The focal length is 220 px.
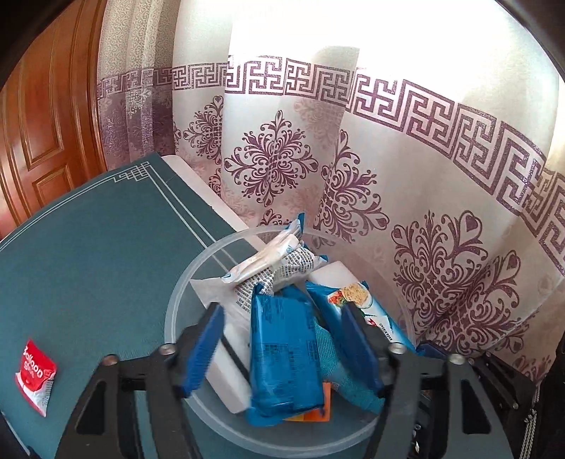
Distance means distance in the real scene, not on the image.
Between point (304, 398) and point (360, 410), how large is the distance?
0.08m

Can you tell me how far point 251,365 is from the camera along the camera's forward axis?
123 millimetres

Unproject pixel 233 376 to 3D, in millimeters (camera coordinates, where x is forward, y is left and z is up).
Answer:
(121, 33, -83)

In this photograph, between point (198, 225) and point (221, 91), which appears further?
point (221, 91)

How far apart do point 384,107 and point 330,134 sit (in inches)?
4.39

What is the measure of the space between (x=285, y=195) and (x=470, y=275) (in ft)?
0.92

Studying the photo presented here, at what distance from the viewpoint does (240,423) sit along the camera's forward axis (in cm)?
11.7

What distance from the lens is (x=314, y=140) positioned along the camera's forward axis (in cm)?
26.8

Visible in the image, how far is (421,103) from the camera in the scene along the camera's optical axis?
12.4cm

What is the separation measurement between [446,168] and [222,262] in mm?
221

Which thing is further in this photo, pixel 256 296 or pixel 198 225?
pixel 198 225

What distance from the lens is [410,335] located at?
172 millimetres

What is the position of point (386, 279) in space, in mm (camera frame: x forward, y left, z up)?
(220, -113, -35)

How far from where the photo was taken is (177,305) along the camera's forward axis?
159mm

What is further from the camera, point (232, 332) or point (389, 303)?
point (389, 303)

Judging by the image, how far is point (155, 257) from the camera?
0.23 m

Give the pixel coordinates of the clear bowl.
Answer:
[176,311]

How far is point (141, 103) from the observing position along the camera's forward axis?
1.014 ft
